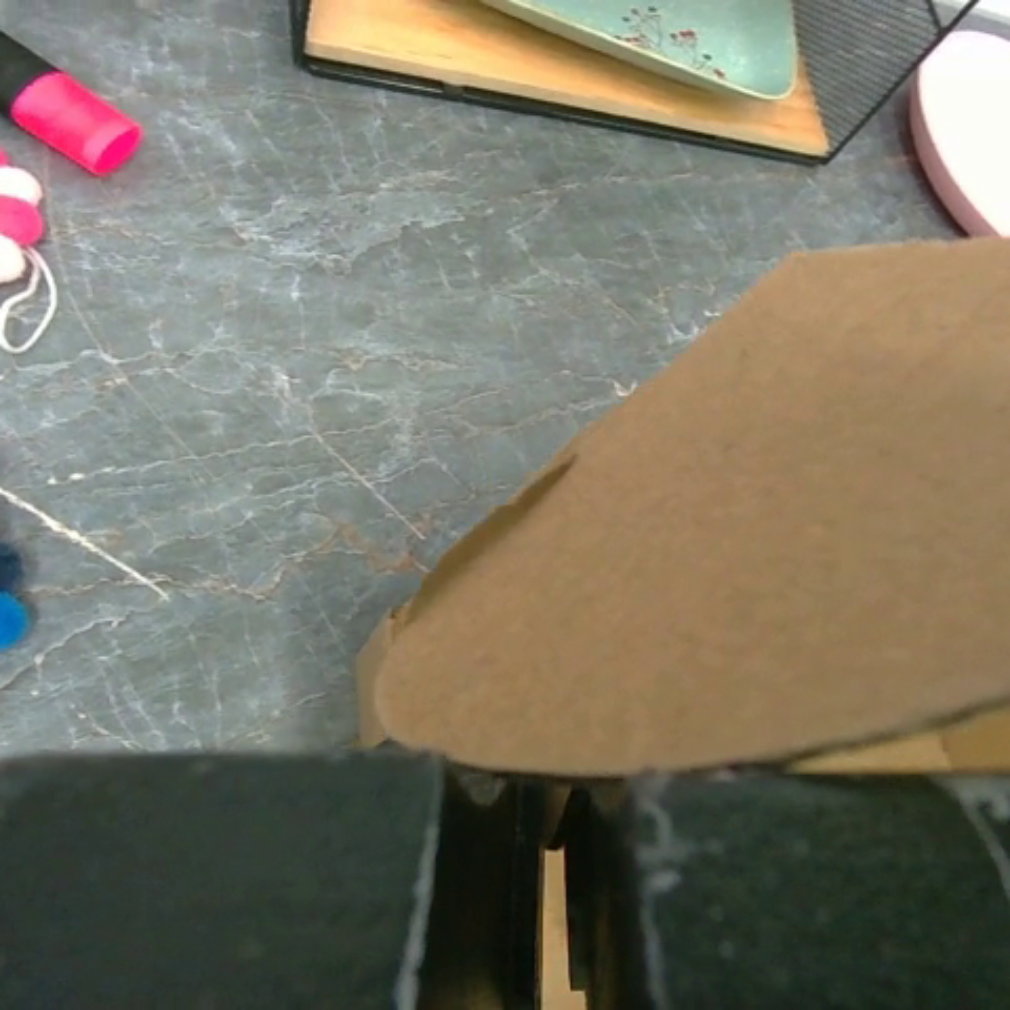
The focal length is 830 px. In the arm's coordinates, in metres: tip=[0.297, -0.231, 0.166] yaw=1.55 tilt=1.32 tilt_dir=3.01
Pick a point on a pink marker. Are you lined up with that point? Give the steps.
Pink marker: pixel (1, 72)
Spot straight below the gripper: (383, 732)
Offset right in the image: about -0.161 m
Offset up in the image: about 0.216 m
Image right, in the arm's axes = (cos(yaw), sin(yaw)) = (cos(1.55), sin(1.55)) = (0.021, 1.000)
Image up, in the arm's axes = (-sin(yaw), cos(yaw)) = (-1.000, 0.021)
Move = offset right * image right + offset up * image up = -0.161 * (0.021, 1.000) + 0.216 * (-1.000, 0.021) = (-0.219, -0.156) m
Target = tip + move = (0.297, -0.231) + (-0.219, -0.156) = (0.078, -0.387) m
Length of the move = sqrt((-0.219)^2 + (-0.156)^2) = 0.269 m
Lined up (within 0.02 m)? 0.269 >= 0.02, so no
